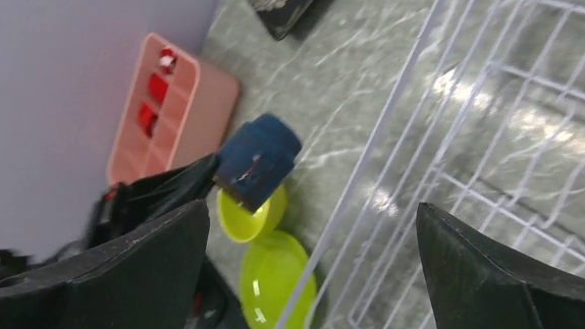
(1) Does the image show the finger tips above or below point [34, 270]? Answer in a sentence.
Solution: The finger tips appear above point [34, 270] in the image.
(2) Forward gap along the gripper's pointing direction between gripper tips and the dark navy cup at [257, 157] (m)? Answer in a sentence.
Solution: Along where the gripper points, the separation between its tips and the dark navy cup at [257, 157] is 0.142 meters.
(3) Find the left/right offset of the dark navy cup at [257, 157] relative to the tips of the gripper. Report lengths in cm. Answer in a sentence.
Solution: The lateral shift required before the jaws line up with the dark navy cup at [257, 157] is 5.4 centimeters to the left.
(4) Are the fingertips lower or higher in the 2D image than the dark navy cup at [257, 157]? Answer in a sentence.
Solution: The fingertips are lower in the 2D image.
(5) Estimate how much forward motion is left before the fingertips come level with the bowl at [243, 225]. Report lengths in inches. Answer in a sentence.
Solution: Ignoring sideways offset, the bowl at [243, 225] is ahead of the fingertips along the gripper's pointing direction by 8.1 inches.
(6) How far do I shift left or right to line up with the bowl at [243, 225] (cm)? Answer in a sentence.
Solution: The left/right displacement of the bowl at [243, 225] relative to the tool tip is 11.0 centimeters to the left.
